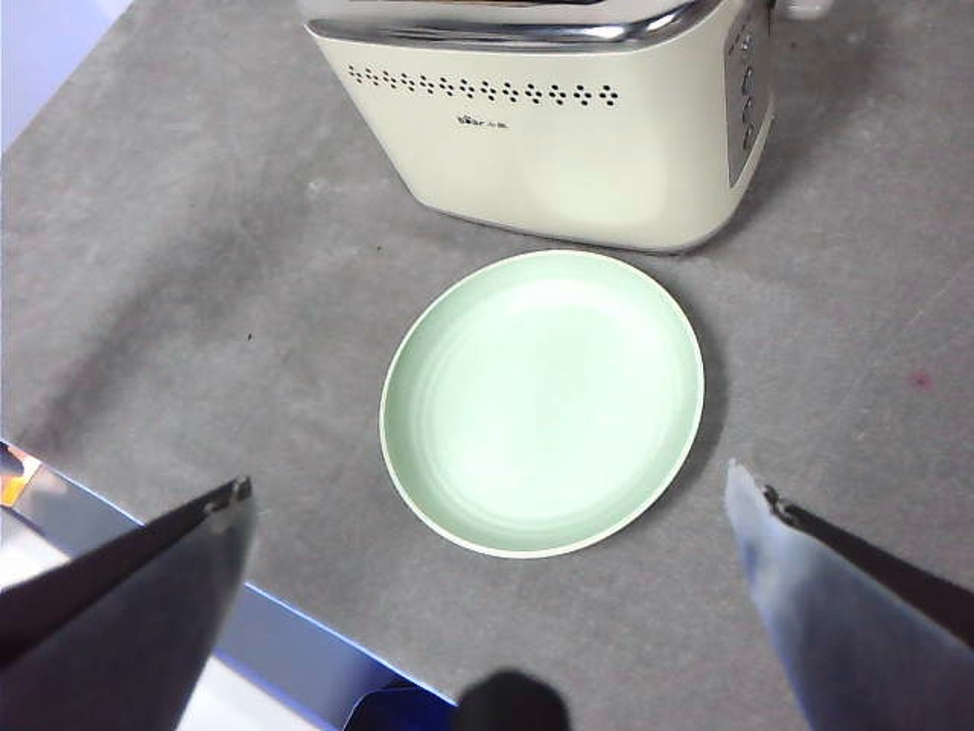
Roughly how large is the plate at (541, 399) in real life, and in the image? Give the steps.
Real size ≈ 19.8 cm
Opposite edges: (424, 521), (660, 285)
Size in pixels = sqrt((660 - 424)^2 + (521 - 285)^2) = 334 px
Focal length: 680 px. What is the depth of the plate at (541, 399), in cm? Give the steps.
Distance from the camera = focal length * real size / size in pixels = 680 * 19.8 / 334 = 40.3 cm
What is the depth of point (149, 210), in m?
0.636
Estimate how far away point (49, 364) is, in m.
0.584
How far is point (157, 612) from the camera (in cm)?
9.6
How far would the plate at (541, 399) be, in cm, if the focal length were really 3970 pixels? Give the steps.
Distance from the camera = focal length * real size / size in pixels = 3970 * 19.8 / 334 = 235.3 cm
